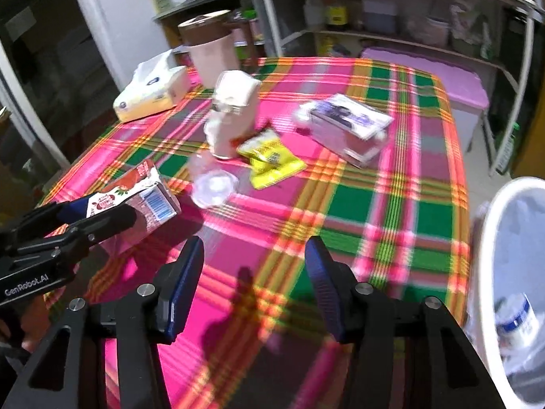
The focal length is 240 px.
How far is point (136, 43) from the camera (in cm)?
112.6
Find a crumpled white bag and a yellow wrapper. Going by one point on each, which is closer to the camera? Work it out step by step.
Crumpled white bag: pixel (232, 109), depth ≈ 20.2 cm
Yellow wrapper: pixel (270, 156), depth ≈ 22.7 cm
Comparison: 20.2 < 22.7
Closer: crumpled white bag
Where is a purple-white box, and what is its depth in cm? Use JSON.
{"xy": [350, 126], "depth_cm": 20.2}
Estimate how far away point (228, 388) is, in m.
0.11
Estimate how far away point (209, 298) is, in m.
0.16
